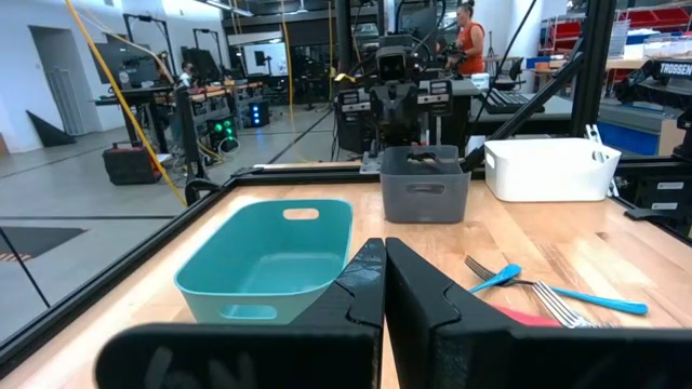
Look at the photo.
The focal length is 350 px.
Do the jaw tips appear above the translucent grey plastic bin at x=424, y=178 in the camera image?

No.

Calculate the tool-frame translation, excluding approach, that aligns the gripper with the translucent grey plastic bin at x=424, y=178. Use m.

You'd move 0.101 metres right and 0.097 metres down.

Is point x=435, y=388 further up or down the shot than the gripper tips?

In the shot, point x=435, y=388 appears further down.

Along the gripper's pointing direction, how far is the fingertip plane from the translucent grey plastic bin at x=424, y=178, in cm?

Still 40.8 centimetres.

